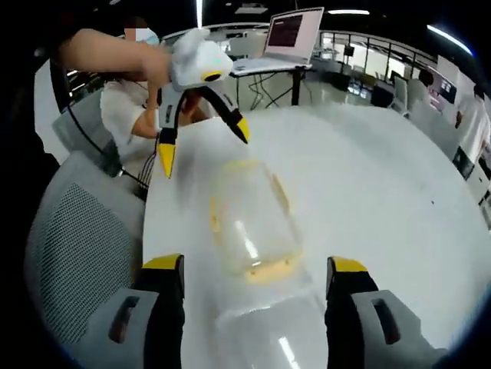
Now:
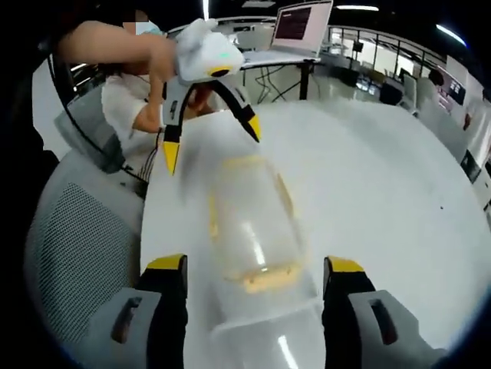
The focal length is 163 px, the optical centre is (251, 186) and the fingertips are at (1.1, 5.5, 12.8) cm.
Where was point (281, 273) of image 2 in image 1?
[280, 263]
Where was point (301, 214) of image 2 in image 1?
[297, 211]
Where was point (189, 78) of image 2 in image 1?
[184, 84]
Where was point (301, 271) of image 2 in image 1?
[298, 261]
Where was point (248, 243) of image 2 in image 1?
[246, 238]
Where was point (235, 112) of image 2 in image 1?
[223, 116]
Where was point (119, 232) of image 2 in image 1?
[120, 233]
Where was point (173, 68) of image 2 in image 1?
[167, 74]
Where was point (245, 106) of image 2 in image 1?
[233, 110]
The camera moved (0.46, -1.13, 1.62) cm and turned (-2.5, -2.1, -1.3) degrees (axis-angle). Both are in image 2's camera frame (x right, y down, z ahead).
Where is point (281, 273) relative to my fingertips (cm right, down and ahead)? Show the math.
Match in image 1: (280, 263)
Lens distortion: too large to triangulate
Estimated depth: about 16.7 cm
Right of the camera: about 3.5 cm
Down from the camera: about 10.0 cm
From the fingertips = (right, down, depth) - fingertips = (3.5, 10.0, 16.7) - (1.1, 5.5, 12.8) = (2.4, 4.5, 3.9) cm
Between the fingers? no
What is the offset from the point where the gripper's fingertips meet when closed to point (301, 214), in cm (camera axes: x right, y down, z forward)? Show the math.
Match in image 1: (297, 211)
Lens distortion: small
Without the rotation = (297, 211) rotated by (2.5, 2.1, 1.3) degrees = (303, 205)
Parallax in y = 205 - 214 = -9 px, too small to triangulate
Estimated depth: about 21.6 cm
Right of the camera: about 7.0 cm
Down from the camera: about 3.8 cm
From the fingertips = (right, down, depth) - fingertips = (7.0, 3.8, 21.6) - (1.1, 5.5, 12.8) = (5.9, -1.7, 8.8) cm
Between the fingers? no
